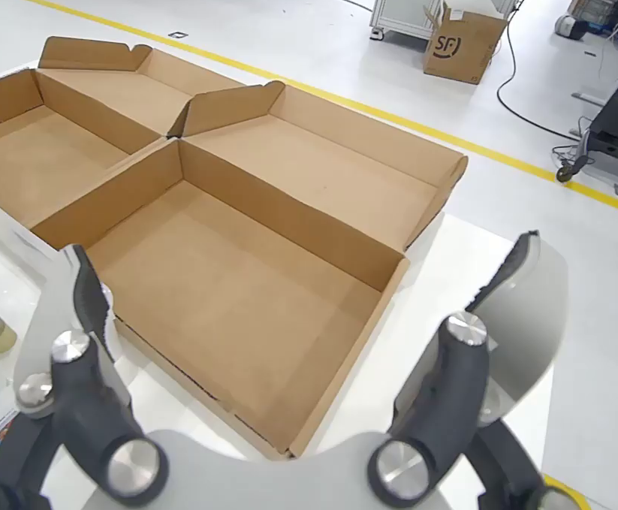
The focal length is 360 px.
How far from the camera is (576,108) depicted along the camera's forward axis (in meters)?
2.142

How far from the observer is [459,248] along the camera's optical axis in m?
0.480

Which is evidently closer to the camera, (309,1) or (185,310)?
(185,310)

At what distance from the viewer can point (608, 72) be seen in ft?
8.745

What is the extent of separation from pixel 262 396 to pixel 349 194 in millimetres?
244

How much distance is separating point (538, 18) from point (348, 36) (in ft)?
7.907

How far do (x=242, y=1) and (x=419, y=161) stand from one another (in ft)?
10.210

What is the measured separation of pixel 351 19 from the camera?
2738 mm

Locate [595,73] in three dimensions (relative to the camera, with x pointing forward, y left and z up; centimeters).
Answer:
(261.2, -220.8, 138.2)

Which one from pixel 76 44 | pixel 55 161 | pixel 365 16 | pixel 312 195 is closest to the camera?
pixel 312 195

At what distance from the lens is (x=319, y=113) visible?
0.569 meters

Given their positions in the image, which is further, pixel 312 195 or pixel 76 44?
pixel 76 44

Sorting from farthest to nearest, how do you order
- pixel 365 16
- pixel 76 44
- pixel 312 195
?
pixel 365 16 → pixel 76 44 → pixel 312 195

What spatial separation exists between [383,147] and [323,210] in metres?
0.205

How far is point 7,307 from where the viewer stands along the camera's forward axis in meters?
0.349

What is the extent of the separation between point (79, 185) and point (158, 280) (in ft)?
0.663

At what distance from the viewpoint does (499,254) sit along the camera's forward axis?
479mm

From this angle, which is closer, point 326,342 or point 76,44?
point 326,342

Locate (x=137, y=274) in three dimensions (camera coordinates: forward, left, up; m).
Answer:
(0.390, 0.193, -0.021)

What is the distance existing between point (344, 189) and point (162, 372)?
28.3cm

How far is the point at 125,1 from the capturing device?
8.391ft

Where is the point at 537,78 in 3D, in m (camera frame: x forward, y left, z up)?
(2.380, -1.577, 1.212)

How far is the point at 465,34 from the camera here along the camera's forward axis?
1.943 m
